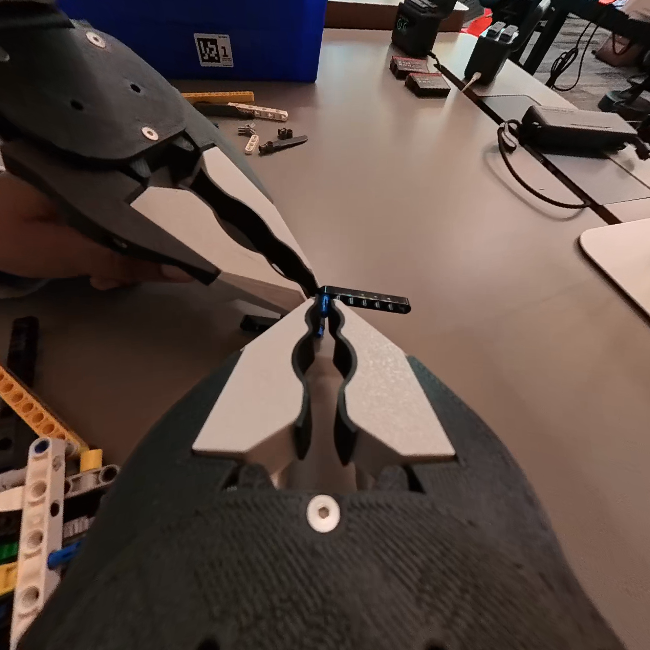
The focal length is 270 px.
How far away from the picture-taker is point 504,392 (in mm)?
182

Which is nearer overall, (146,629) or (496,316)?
(146,629)

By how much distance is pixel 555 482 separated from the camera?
6.17 inches

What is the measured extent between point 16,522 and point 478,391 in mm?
228

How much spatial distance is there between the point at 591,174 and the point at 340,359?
44.2cm

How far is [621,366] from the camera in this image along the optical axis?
0.200 m

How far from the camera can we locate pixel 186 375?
16.7 centimetres

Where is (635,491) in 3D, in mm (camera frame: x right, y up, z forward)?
(180, -96, 158)

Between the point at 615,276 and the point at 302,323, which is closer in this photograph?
the point at 302,323

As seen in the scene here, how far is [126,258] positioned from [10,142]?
0.171 ft

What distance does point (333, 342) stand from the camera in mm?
188

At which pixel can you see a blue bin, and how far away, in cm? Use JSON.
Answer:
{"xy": [197, 38], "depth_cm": 32.1}

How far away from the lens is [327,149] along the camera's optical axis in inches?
12.05

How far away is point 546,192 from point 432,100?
218 mm

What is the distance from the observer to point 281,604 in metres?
0.040

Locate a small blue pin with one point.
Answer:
(323, 307)

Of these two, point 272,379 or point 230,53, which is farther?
point 230,53

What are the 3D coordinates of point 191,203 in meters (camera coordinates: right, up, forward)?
(-0.060, 0.054, 0.122)

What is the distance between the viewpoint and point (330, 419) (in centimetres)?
16.3

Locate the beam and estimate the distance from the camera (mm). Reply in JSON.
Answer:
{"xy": [372, 300], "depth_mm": 161}
